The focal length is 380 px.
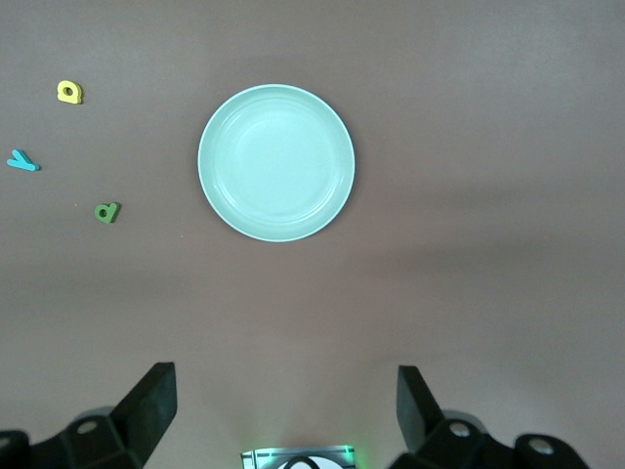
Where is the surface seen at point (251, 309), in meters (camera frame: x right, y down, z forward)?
(-0.096, 0.110, 0.569)

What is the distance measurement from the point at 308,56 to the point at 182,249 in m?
0.31

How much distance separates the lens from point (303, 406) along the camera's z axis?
629 mm

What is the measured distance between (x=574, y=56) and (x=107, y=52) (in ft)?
1.90

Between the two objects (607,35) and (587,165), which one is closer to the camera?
(607,35)

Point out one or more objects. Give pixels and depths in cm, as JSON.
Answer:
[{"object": "green plate", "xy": [276, 162], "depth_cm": 49.8}]

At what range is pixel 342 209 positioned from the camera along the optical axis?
0.52 metres

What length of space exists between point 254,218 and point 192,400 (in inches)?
13.19

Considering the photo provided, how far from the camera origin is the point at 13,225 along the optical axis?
521mm

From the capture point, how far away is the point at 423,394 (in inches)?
4.82

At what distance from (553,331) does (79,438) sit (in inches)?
26.26

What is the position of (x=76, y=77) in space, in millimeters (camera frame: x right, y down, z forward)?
(-295, -196, 463)

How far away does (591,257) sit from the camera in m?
0.55

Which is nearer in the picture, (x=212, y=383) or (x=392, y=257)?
(x=392, y=257)

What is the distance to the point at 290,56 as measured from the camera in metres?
0.46

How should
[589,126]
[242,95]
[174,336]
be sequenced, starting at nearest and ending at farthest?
1. [242,95]
2. [589,126]
3. [174,336]

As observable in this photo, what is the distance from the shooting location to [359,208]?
0.52 metres

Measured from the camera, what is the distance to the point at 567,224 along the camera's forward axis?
1.762 feet
